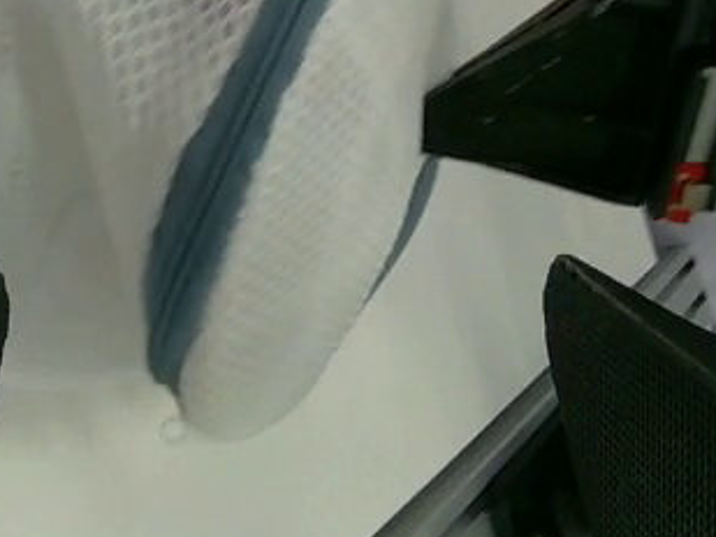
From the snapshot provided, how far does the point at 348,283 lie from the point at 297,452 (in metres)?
0.161

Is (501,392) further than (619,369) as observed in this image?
Yes

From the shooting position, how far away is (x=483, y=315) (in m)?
0.490

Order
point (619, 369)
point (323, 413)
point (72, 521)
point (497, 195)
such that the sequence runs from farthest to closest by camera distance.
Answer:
point (497, 195) > point (323, 413) > point (72, 521) > point (619, 369)

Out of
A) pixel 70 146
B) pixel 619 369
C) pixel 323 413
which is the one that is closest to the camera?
pixel 619 369

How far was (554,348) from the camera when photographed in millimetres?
147

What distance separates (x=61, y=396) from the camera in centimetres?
27.6

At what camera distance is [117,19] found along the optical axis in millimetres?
166

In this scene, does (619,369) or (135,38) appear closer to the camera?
(619,369)

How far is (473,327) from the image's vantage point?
48.0cm

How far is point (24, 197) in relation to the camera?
0.204 m

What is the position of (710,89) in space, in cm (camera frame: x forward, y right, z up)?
(25.5, 9.7, 5.0)

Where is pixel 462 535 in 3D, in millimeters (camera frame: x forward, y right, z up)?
(439, 47, -122)

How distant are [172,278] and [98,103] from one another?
0.122ft

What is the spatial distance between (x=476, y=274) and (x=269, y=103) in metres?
0.338

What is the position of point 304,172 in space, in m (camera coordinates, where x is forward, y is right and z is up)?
(0.180, -0.011, 0.019)

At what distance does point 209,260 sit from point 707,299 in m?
0.694

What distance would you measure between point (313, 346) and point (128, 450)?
110 mm

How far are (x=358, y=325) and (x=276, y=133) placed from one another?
0.784 ft

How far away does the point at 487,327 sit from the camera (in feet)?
1.613

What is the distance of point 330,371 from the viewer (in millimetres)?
381

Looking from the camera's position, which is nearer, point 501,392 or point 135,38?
point 135,38

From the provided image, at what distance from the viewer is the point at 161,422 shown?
0.306 metres
